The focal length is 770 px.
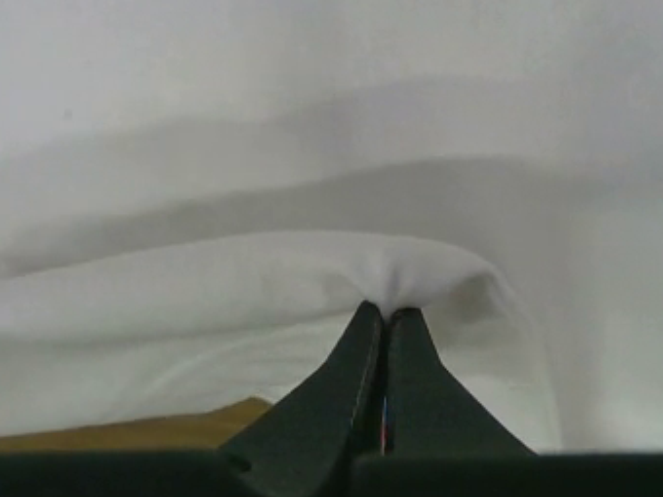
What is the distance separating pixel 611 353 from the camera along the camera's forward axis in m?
0.187

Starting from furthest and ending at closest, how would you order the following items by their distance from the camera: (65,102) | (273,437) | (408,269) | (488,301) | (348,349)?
(65,102) → (488,301) → (408,269) → (348,349) → (273,437)

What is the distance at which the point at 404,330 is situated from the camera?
12.6cm

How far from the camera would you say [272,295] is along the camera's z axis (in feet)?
0.541

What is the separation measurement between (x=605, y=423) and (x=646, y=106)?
89 millimetres

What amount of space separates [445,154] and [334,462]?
0.113m

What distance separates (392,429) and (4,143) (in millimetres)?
183

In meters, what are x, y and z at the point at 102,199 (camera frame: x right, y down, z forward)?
(-0.065, -0.014, 0.228)

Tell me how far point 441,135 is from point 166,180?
0.265 ft

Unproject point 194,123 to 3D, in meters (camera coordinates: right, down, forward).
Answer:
(-0.035, -0.032, 0.201)

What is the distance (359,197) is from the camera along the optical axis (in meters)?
0.193

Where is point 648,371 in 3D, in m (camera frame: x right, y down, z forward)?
(0.079, 0.031, 0.185)

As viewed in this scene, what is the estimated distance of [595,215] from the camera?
170 mm

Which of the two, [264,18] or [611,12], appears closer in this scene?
[611,12]

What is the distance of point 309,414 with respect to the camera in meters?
0.093

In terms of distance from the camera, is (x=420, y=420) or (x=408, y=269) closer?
(x=420, y=420)

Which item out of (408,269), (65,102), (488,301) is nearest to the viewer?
(408,269)

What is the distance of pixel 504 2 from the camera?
0.507 ft

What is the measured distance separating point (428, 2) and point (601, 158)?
0.167 feet

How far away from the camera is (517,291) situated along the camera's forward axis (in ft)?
0.618

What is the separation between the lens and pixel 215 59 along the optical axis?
0.189m

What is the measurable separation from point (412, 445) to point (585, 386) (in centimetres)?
12.9
